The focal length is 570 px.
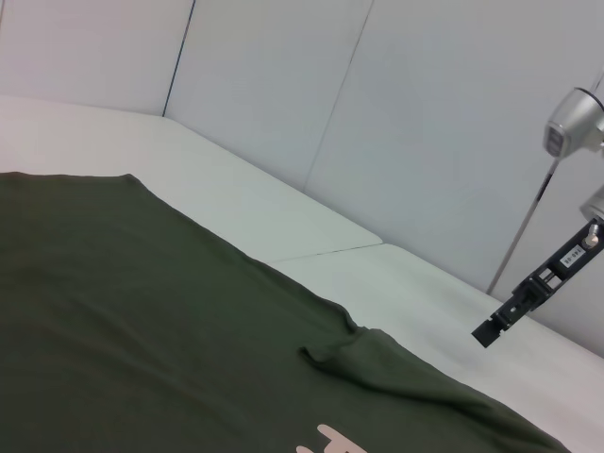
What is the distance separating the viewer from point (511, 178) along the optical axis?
0.849m

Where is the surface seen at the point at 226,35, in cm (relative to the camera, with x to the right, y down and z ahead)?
(-13.3, -37.2, 110.3)

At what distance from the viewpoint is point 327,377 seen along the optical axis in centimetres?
49.1

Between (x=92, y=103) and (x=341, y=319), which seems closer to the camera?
(x=341, y=319)

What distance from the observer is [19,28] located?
2.906 ft

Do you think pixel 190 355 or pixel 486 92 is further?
pixel 486 92

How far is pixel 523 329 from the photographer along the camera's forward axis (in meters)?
0.790

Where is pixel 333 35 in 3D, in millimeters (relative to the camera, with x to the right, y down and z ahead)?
(65, -334, 990)

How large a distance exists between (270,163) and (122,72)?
321 mm

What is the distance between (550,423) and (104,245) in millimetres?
469

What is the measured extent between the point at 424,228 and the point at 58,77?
660mm

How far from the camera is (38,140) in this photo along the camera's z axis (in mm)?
796

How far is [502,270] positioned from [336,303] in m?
0.362

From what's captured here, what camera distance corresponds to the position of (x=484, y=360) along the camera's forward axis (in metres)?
0.650

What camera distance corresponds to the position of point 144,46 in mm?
1087

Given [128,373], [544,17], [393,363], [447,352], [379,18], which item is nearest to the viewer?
[128,373]

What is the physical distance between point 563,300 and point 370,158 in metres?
0.369

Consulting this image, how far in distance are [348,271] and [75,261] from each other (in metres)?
0.357

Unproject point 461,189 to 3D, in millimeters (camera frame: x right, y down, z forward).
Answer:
(255, -63, 892)

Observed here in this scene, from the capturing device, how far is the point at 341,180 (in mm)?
1009

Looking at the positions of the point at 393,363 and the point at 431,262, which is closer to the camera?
the point at 393,363

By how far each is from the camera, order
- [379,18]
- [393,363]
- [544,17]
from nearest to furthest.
[393,363], [544,17], [379,18]

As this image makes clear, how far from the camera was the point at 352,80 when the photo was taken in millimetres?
980
